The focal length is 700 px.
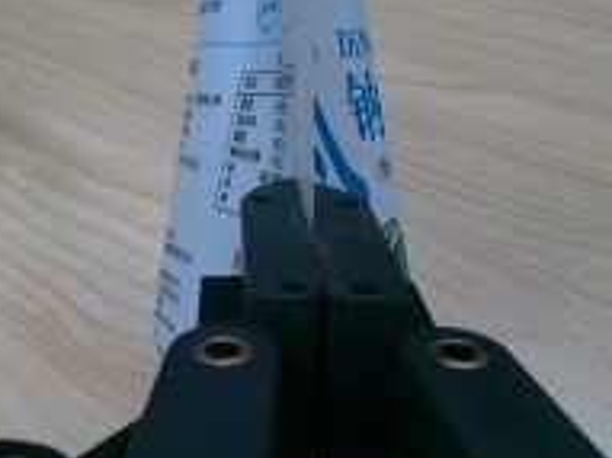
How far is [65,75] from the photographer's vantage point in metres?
0.302

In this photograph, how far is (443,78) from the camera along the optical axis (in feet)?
0.937

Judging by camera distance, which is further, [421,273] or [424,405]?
[421,273]

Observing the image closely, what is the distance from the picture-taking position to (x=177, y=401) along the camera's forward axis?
65 millimetres

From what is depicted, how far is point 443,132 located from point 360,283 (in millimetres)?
193

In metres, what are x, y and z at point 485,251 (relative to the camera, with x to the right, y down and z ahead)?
(0.057, 0.007, 0.232)

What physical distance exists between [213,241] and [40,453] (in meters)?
0.090

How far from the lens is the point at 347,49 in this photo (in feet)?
0.430

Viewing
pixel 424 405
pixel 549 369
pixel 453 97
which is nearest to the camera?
pixel 424 405

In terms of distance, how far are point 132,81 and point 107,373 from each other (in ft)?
0.456

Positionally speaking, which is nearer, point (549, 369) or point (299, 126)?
point (299, 126)

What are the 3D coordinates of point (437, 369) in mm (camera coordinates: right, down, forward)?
(13, 14, 72)

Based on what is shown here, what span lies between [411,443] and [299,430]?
1.5 cm

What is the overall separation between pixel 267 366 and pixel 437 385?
0.055 ft

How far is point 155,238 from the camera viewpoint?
242mm

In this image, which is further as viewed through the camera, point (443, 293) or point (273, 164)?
point (443, 293)

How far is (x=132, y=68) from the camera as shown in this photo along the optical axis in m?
0.301

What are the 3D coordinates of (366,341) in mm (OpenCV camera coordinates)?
(7, 13, 80)

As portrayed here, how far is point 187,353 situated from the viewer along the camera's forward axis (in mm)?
72

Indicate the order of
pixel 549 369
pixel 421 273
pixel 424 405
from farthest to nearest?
1. pixel 421 273
2. pixel 549 369
3. pixel 424 405

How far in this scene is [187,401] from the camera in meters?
0.065

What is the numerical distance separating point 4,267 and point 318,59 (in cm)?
16.1

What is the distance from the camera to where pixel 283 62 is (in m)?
0.129
